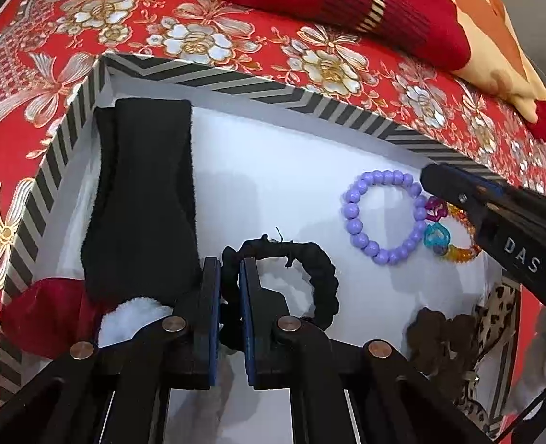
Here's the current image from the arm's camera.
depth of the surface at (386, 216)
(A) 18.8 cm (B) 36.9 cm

A

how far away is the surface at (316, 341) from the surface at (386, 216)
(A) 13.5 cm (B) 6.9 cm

A

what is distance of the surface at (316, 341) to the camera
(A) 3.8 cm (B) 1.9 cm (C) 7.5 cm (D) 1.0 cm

C

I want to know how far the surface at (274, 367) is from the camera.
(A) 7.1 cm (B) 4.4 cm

A

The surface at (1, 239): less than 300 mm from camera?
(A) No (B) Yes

B

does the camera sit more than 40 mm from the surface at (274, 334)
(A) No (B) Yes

B

